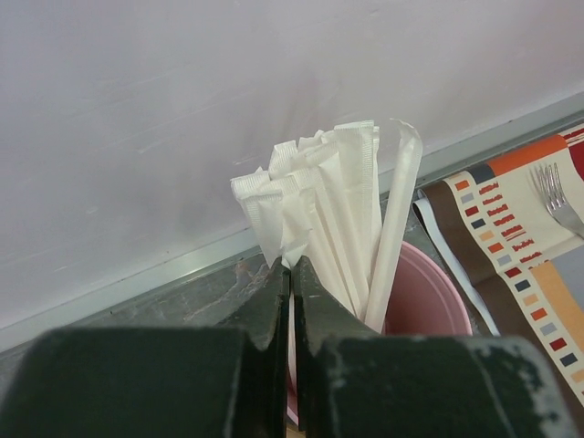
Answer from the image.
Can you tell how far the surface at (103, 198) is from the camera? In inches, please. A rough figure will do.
9 inches.
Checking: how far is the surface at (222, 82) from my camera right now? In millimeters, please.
198 millimeters.
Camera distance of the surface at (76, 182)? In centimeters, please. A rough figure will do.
22 centimeters.
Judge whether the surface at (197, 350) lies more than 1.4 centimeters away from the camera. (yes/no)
Yes.
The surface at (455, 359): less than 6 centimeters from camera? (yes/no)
Yes.
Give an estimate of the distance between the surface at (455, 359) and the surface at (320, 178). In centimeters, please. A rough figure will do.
13 centimeters.
